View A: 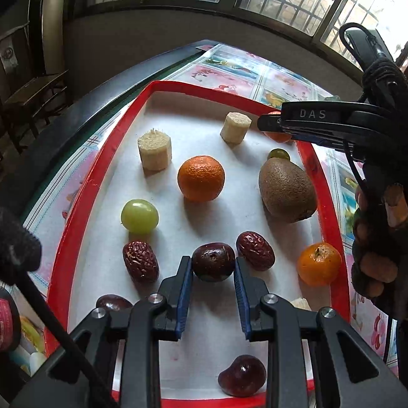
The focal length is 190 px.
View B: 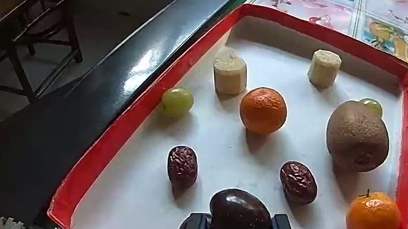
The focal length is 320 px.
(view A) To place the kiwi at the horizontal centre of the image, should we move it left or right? Left
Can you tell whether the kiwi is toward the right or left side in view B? Right
